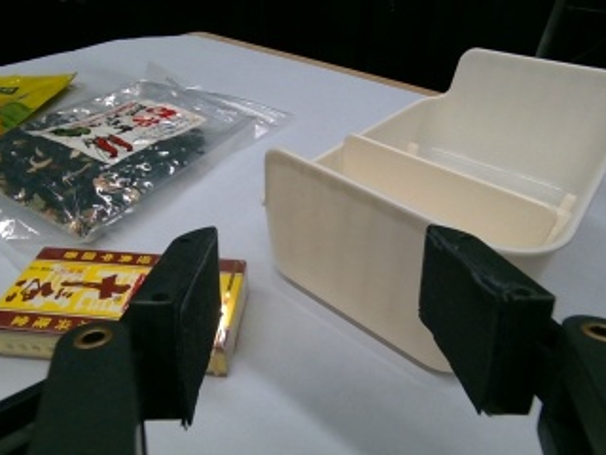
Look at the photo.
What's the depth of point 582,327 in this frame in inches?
2.6
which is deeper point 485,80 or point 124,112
point 124,112
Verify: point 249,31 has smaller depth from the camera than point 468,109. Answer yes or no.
no
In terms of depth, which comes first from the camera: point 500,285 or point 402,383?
point 500,285
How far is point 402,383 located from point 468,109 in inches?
9.6
